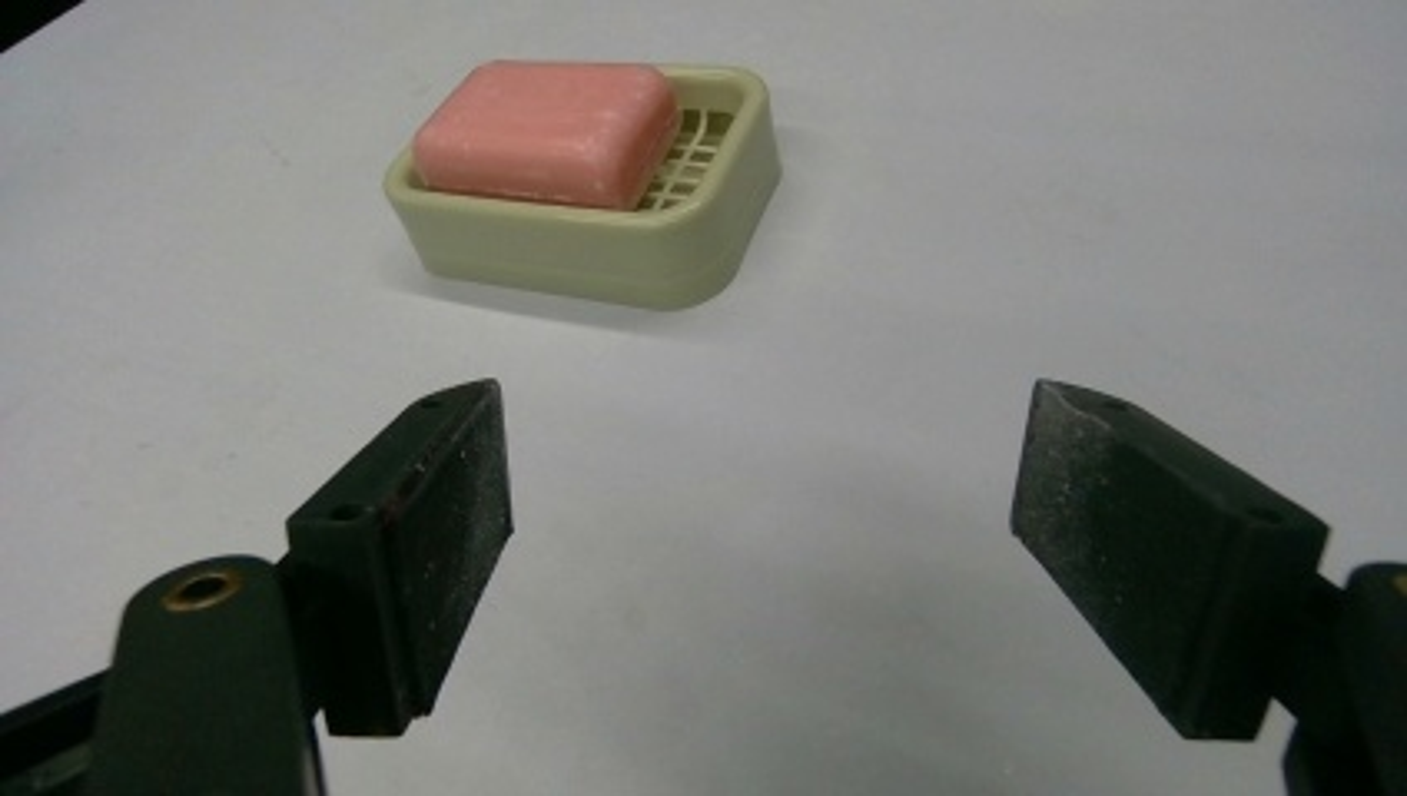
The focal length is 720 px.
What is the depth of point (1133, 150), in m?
0.235
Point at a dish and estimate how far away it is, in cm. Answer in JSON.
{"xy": [698, 233], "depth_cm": 21.1}
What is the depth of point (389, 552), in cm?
6.8
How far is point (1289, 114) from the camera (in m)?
0.232
